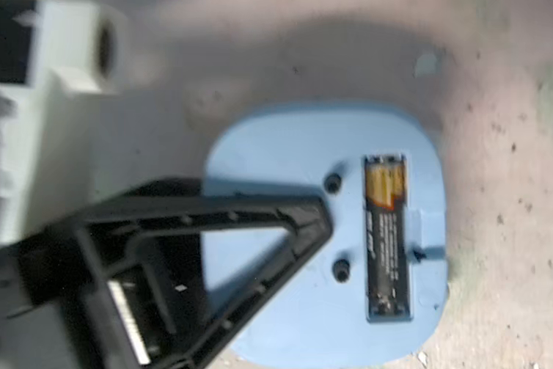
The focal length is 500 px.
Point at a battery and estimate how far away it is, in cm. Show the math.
Pixel: (384, 169)
Opposite edges: (384, 156), (389, 319)
Apparent size = sqrt((389 - 384)^2 + (319 - 156)^2) = 163 px
True size: about 5.7 cm
Distance from the camera = focal length * true size / apparent size = 500 * 5.7 / 163 = 17.5 cm
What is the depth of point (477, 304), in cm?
20.9
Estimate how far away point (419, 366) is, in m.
0.221
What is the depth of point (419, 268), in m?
0.178
